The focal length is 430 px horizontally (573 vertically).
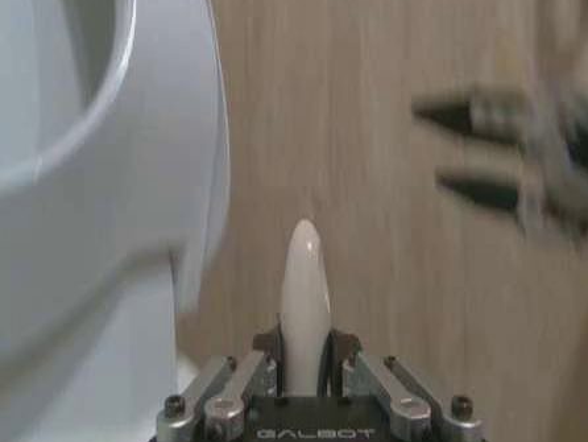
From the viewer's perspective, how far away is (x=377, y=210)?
0.576m

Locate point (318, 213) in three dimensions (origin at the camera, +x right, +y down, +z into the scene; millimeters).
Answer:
(33, -9, 608)

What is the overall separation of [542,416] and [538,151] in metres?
0.372

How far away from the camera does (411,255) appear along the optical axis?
0.559m

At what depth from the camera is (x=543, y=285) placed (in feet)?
1.660

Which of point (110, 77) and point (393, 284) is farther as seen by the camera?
point (393, 284)

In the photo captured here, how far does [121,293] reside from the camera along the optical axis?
0.275 m

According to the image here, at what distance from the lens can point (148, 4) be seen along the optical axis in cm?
27.7

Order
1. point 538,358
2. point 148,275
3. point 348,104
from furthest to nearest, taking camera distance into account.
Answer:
point 348,104, point 538,358, point 148,275

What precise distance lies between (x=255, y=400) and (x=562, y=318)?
1.589ft

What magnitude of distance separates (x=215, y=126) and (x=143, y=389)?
0.153m

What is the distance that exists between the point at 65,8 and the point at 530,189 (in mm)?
332

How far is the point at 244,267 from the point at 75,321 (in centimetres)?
40.5

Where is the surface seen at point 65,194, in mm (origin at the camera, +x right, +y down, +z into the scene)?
(-117, -10, 219)

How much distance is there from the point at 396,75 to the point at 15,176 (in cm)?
47.3

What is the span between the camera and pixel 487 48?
0.529m

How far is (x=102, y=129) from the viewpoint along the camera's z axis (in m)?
0.236

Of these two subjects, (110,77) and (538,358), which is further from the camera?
(538,358)

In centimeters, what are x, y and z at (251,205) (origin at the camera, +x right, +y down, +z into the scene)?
(-6.5, -1.8, 64.3)

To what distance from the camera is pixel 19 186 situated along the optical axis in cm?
19.4

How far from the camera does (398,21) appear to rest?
22.31 inches

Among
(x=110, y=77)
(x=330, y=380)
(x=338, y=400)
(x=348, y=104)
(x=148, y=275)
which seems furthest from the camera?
(x=348, y=104)

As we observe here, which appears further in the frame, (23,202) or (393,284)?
(393,284)
